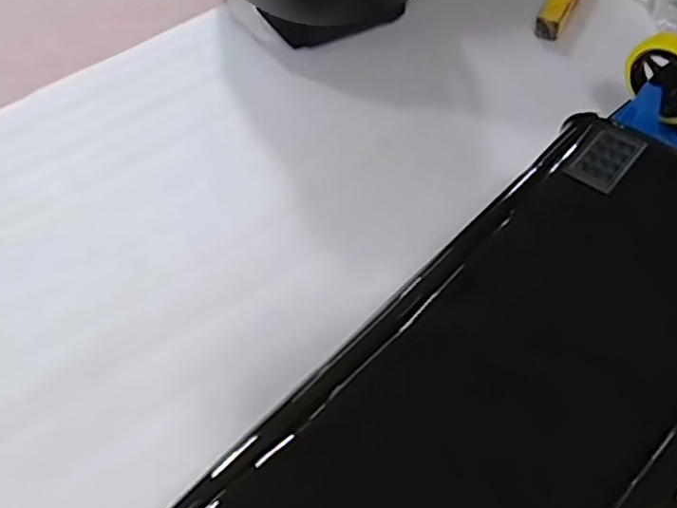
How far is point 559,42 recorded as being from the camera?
865mm

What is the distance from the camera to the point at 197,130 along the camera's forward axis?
0.895 m

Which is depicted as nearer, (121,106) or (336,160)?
(336,160)

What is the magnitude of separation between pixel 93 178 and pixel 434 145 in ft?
1.357

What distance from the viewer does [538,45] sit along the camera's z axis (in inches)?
33.86

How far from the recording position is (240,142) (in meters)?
0.873

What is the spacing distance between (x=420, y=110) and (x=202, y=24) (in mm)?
322

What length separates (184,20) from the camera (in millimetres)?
981

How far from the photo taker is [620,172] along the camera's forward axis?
452 mm

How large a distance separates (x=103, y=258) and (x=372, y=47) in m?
0.415

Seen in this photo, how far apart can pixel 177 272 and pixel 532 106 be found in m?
0.458

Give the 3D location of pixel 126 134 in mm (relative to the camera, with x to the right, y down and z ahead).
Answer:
(-256, -148, 905)

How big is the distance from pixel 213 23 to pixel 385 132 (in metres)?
0.295

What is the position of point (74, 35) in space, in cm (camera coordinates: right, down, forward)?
(-35.1, -29.7, 100.4)

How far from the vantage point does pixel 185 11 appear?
0.985 m

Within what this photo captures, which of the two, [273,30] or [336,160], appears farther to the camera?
[273,30]

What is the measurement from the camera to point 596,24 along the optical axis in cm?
86.9

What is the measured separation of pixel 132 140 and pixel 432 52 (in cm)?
38.9

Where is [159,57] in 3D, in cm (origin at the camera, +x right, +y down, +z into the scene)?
(-22.6, -25.4, 94.0)

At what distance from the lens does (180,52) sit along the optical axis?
93.7cm
